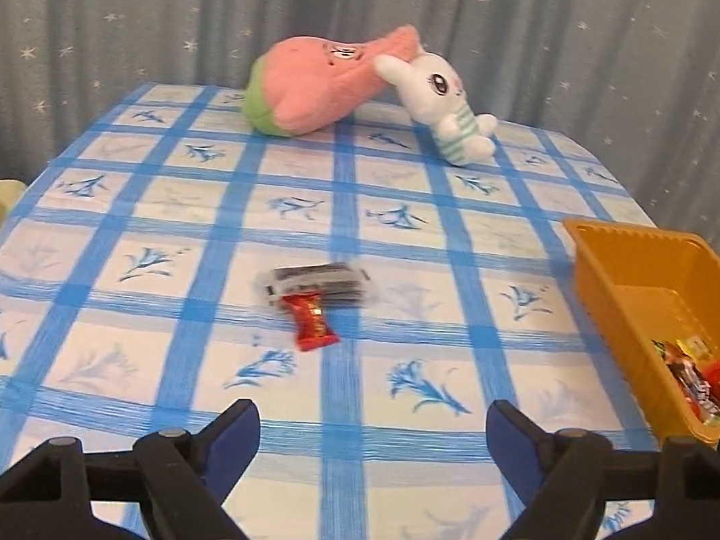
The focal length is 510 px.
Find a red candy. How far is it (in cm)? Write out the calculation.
Position in the image: (314, 332)
Opposite edges: (298, 292), (320, 347)
Span in the image = √((320 − 298)² + (347 − 292)²) = 59 px
Actual span ≈ 4.5 cm
Depth = focal length × actual span ÷ span in the image = 510 × 4.5 ÷ 59 = 38.9 cm
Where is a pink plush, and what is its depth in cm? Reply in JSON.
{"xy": [307, 81], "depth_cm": 58.1}
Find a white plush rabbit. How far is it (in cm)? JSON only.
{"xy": [427, 85], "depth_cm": 58.4}
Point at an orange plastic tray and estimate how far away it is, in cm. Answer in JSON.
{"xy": [645, 283], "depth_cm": 51.5}
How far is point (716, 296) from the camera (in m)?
0.469
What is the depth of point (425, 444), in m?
0.327
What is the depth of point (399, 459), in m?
0.314
